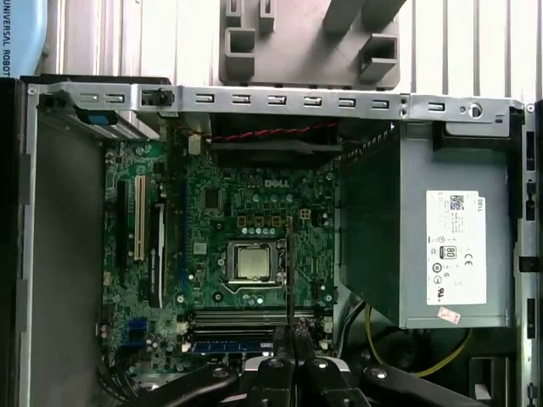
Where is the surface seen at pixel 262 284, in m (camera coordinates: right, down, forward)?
(-0.008, 0.081, 0.359)

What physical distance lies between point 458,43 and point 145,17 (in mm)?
365

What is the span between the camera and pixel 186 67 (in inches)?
14.68

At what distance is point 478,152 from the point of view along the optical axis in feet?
0.755

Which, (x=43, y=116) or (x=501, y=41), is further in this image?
(x=501, y=41)

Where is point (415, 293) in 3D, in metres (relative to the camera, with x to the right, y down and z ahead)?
(0.098, 0.058, 0.227)

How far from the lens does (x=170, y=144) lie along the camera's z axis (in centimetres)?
29.5

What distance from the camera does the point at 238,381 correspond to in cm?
10.5

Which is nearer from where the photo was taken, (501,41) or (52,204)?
(52,204)

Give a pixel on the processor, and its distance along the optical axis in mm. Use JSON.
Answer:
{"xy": [254, 262], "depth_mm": 356}

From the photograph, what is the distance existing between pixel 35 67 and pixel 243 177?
231 millimetres

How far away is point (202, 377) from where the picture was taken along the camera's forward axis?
0.102m

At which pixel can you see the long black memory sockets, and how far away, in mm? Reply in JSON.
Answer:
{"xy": [246, 317], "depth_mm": 357}

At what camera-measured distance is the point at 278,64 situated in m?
0.376

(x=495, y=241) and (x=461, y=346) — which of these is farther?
(x=461, y=346)

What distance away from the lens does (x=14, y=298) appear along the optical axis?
0.197m

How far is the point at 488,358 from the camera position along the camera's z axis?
231 mm

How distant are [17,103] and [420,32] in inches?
16.14

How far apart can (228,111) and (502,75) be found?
14.80 inches
